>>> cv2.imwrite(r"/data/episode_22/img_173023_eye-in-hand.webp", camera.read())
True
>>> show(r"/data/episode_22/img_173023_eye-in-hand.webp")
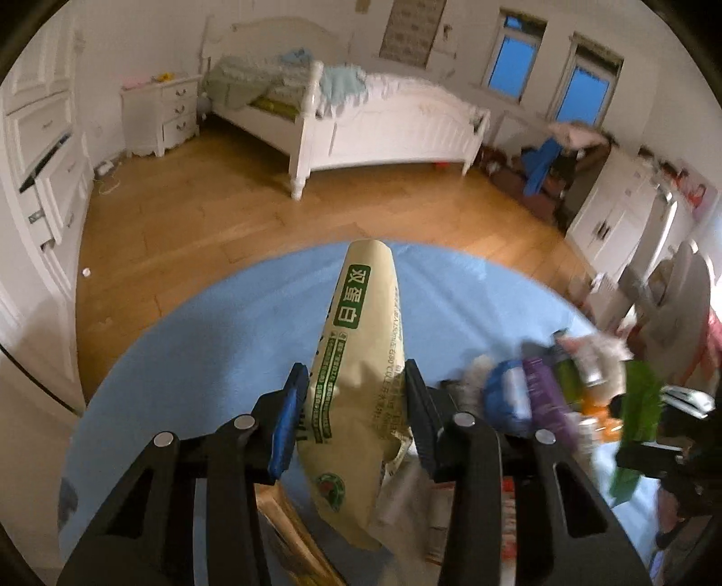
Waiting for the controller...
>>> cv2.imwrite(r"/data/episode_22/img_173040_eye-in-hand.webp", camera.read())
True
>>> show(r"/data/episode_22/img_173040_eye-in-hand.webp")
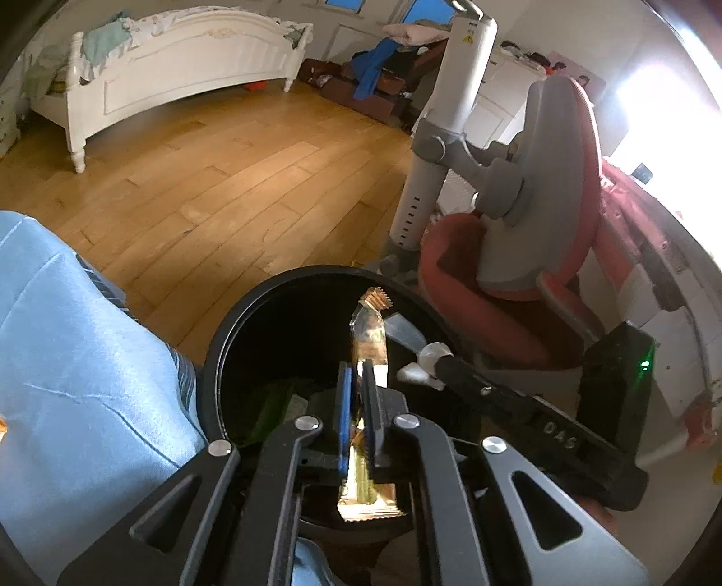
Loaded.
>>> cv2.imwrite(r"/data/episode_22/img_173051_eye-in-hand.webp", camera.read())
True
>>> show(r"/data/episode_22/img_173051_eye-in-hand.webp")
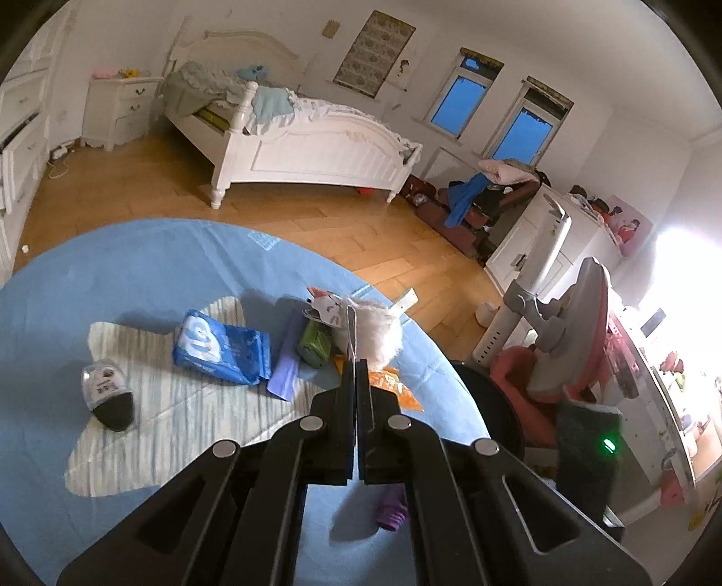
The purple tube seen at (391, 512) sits 0.17 metres from the camera.
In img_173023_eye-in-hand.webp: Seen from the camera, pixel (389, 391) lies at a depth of 0.10 metres.
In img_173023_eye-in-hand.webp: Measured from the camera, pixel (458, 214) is 1.67 metres away.
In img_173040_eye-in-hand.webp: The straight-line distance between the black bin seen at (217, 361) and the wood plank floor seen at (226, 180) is 1.04 metres.
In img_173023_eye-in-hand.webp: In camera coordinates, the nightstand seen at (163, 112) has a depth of 1.32 metres.
